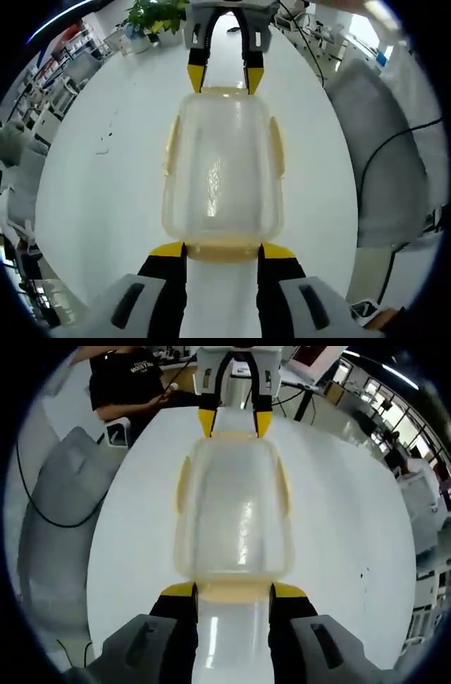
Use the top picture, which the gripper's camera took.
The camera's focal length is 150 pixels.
**The surface at 119,143 or the surface at 293,205: which one is farther away from the camera?**
surface at 119,143

**How far off is the surface at 307,272 from whoever took this picture (inches)? Leave out the unit.**
7.1

**depth check: the surface at 326,266 vs the surface at 124,80, which is farther**
surface at 124,80

**Give me the range from the camera to the surface at 119,144. [inches] Leave out the unit.**
11.4

**depth of the surface at 152,108
[inches] Leave out the unit.**
12.4

